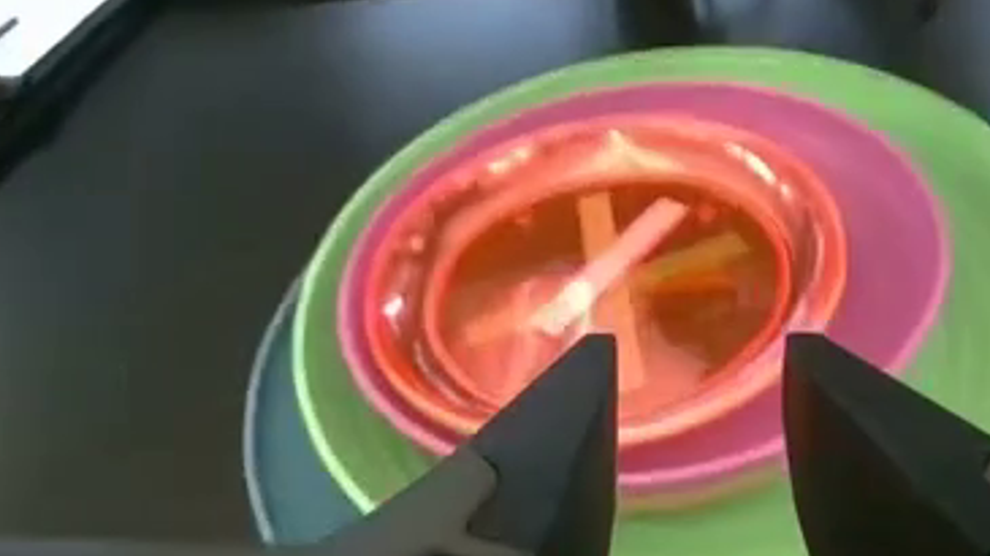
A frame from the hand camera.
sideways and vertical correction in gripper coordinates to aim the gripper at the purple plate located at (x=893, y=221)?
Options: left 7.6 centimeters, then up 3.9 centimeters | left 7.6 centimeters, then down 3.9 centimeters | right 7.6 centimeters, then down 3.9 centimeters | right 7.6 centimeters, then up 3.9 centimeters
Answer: right 7.6 centimeters, then down 3.9 centimeters
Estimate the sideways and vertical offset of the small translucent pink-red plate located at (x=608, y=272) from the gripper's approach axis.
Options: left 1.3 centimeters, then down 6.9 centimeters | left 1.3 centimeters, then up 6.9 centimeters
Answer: left 1.3 centimeters, then down 6.9 centimeters
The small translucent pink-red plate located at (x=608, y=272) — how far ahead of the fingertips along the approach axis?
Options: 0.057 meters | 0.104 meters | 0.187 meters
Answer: 0.187 meters
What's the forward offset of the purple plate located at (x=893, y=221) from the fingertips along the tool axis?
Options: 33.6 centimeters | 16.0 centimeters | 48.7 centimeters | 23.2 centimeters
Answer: 16.0 centimeters
